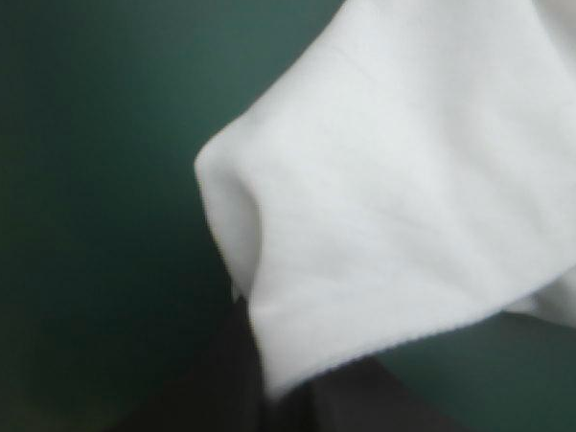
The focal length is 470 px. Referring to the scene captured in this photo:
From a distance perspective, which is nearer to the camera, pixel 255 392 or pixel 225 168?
pixel 255 392

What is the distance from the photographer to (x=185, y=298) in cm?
13.0

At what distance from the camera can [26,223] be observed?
0.417 ft

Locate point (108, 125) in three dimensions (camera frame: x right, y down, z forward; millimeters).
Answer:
(-50, -26, 132)

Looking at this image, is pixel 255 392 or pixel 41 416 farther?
pixel 41 416

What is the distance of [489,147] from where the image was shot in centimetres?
12.9

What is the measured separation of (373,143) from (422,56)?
0.097 feet

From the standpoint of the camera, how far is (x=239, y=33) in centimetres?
13.9

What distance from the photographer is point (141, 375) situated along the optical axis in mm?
127

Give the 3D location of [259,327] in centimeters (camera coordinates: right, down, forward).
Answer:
(-0.6, 2.1, 9.2)

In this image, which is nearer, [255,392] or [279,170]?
[255,392]

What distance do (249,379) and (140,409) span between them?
0.017 metres

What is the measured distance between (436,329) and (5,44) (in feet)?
0.461

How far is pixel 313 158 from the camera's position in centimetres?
12.1

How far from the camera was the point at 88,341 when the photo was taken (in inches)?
4.98

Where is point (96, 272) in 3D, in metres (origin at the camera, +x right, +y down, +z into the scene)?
(-0.051, 0.015, 0.128)

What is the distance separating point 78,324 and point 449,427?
0.099 m

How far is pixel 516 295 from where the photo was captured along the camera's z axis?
126 mm

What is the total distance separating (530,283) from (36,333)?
5.06 inches

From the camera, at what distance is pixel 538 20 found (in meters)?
0.131

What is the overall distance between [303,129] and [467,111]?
0.046 meters
